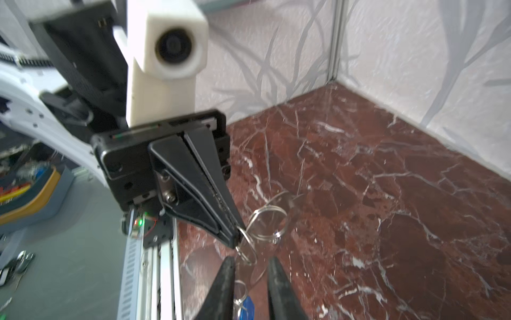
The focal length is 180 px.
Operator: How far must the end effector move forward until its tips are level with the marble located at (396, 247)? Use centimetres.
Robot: 16.9 cm
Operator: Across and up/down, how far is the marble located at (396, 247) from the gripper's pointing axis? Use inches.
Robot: Right 11.1 in, down 7.9 in
